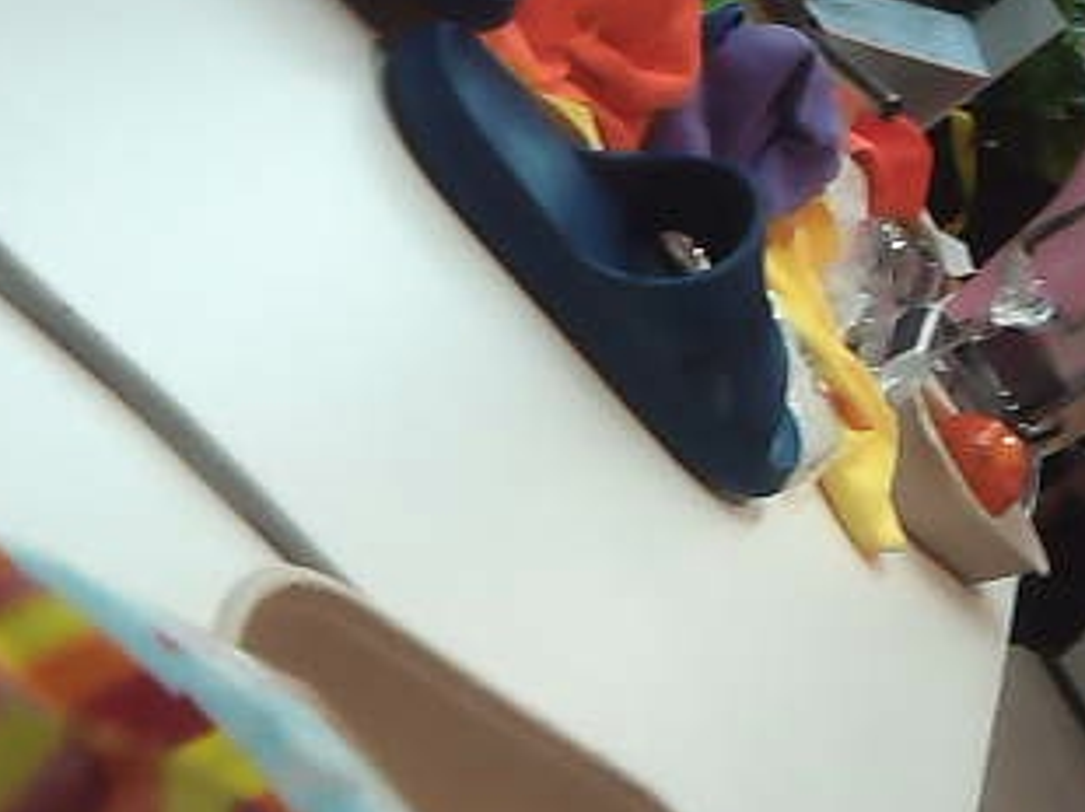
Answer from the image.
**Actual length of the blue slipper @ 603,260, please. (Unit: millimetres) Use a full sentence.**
The span of the blue slipper @ 603,260 along its longest direction is 231 mm.

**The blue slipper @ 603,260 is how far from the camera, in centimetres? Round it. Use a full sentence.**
The blue slipper @ 603,260 lies at roughly 67 cm from the camera.

